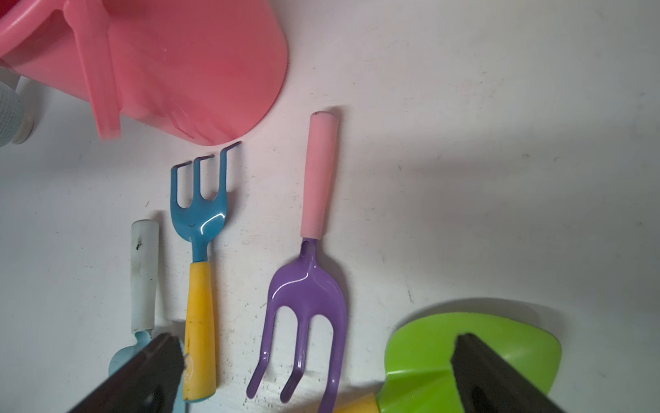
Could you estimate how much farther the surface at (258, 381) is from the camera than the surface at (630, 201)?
roughly 43 mm
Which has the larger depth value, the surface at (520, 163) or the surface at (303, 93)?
the surface at (303, 93)
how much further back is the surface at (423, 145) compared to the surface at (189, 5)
roughly 67 mm
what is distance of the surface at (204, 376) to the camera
roughly 231 mm
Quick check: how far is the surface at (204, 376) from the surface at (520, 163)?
roughly 285 mm
